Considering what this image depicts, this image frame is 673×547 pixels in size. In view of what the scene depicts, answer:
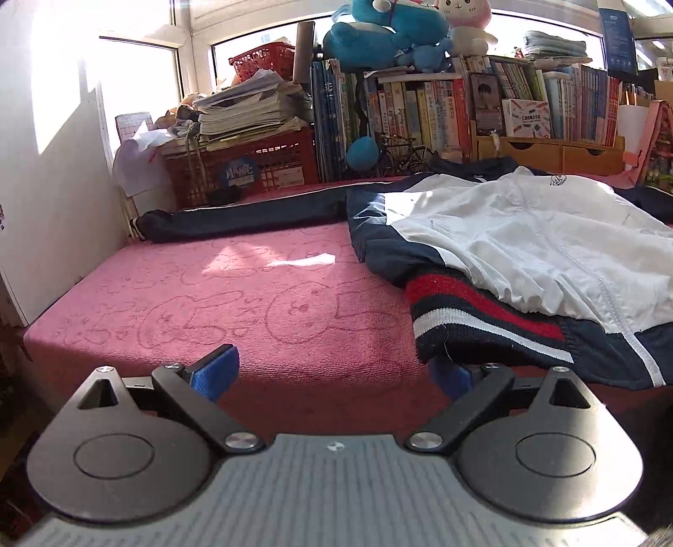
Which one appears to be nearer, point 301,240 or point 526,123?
point 301,240

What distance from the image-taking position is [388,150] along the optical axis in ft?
2.25

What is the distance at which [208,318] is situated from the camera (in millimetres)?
256

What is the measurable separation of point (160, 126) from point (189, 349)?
71.4 cm

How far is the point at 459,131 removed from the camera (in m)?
0.65

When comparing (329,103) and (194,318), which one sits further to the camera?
(329,103)

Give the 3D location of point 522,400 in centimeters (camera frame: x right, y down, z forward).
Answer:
(5.9, 4.1, 8.1)

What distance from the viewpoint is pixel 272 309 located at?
0.840 feet

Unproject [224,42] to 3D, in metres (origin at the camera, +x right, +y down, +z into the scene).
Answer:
(-0.355, -0.737, 0.761)

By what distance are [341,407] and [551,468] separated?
0.512 ft

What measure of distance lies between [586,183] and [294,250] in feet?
1.46

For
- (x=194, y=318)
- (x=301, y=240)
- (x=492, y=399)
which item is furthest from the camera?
(x=301, y=240)

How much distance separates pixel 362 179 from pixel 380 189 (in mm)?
155

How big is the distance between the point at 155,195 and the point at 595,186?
87.9 cm

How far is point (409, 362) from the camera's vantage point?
0.18 m

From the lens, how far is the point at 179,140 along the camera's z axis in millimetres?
642

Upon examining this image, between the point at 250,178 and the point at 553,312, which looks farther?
the point at 250,178

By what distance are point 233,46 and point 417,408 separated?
1.06m

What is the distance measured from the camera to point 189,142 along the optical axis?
2.081ft

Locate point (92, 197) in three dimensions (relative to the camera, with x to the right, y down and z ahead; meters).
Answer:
(-0.456, -0.140, 0.448)

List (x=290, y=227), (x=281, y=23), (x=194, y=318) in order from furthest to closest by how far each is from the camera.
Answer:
(x=281, y=23), (x=290, y=227), (x=194, y=318)

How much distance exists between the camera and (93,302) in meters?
0.32

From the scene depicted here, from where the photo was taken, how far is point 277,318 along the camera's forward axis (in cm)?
24.3
